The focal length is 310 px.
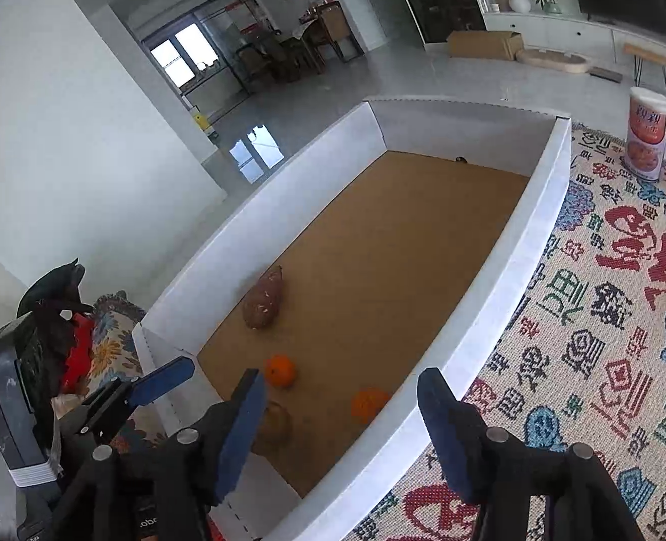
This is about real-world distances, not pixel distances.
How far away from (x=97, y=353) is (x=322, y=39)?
418.4 centimetres

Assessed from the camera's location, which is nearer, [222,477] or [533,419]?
[222,477]

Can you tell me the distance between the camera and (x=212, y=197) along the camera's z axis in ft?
6.308

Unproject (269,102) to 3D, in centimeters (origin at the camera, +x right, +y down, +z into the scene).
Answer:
(-80.1, -211.6, 342.1)

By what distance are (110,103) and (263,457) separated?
6.320 ft

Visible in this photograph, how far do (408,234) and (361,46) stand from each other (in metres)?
4.292

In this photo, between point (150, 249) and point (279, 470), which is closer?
point (279, 470)

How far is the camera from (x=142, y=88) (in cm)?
216.8

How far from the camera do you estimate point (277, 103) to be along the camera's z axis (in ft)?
10.492

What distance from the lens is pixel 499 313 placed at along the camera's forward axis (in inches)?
7.84

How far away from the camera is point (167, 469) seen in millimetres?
58

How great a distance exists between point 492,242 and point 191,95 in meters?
5.349

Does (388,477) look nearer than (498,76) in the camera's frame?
Yes

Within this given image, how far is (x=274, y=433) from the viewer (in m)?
0.240

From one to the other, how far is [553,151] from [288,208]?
0.323 m

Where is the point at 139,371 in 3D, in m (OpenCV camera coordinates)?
(-0.547, 0.270, 0.712)

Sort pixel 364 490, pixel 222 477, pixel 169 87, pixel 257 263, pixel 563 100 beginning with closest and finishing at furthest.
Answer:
pixel 222 477 → pixel 364 490 → pixel 257 263 → pixel 563 100 → pixel 169 87

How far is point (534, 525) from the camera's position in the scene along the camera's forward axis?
0.421ft

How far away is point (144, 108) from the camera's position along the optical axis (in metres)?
1.382

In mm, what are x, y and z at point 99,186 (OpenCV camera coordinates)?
(-1367, -522, 1398)

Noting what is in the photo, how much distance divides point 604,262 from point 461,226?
0.549ft

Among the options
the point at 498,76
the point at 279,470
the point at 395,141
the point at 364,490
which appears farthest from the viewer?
the point at 498,76

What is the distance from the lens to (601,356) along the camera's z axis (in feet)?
0.589
